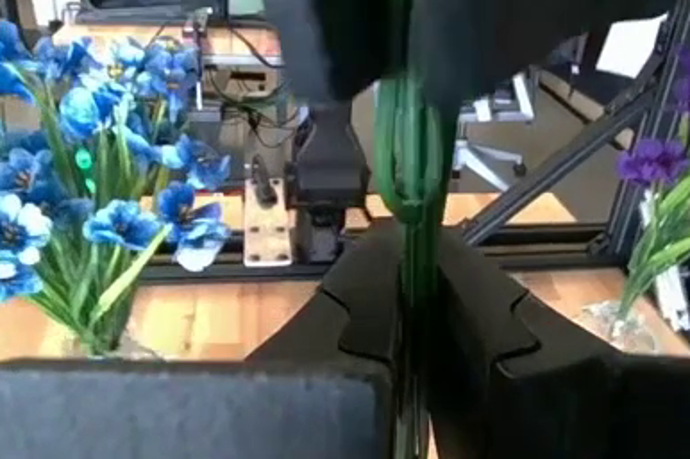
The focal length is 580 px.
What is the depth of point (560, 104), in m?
3.594
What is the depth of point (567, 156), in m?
0.617
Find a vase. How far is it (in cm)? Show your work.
Position in the image: (624, 331)
Opposite edges: (588, 305), (658, 349)
Size in pixels = sqrt((658 - 588)^2 + (349 - 305)^2) = 83 px
Physical size: about 6.8 cm
Distance from the camera = focal length * physical size / size in pixels = 580 * 6.8 / 83 = 47.5 cm
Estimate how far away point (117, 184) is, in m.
0.304
